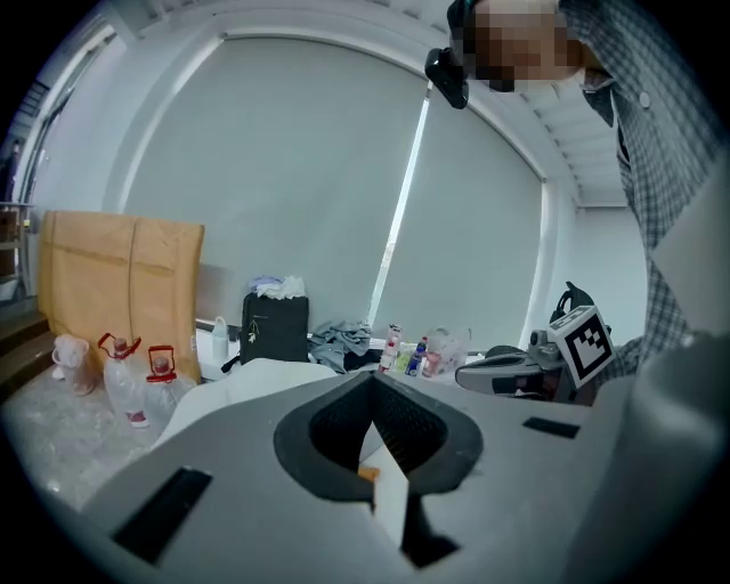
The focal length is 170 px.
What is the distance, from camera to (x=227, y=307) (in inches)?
30.64

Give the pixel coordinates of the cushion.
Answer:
[366, 470]

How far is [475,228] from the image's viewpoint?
113.4 centimetres

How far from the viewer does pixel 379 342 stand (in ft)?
3.626

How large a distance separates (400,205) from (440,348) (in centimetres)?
93.4

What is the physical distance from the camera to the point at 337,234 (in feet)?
2.972

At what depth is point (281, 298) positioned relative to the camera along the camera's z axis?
784 millimetres

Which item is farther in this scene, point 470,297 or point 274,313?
point 470,297

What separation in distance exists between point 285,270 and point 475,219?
4.387 ft

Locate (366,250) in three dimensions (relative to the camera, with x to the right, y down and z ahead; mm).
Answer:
(-2, -229, 977)

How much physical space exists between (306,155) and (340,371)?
114.0 centimetres

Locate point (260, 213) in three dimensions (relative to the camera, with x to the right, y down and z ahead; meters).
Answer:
(-0.542, -0.389, 0.756)

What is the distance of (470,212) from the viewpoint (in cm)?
109.9

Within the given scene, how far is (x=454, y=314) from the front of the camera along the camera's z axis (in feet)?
3.989

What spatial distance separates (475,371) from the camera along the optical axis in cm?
17.6

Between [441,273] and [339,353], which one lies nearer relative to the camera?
[339,353]

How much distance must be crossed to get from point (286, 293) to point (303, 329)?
0.644ft

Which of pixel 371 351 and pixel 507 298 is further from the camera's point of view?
pixel 507 298
